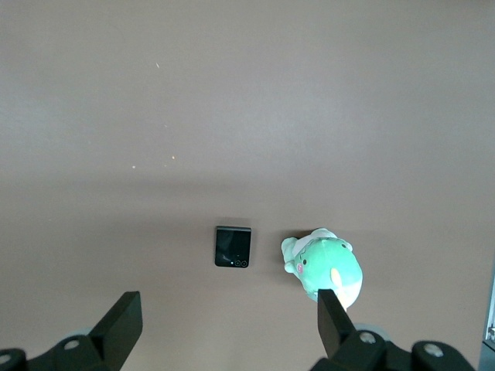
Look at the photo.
Would the green plush toy sit on the left once the photo is rotated through 180 degrees?
Yes
After swapping the black folded phone with the green plush toy, is the black folded phone on the right or left side of the green plush toy, as seen by the camera?
Right
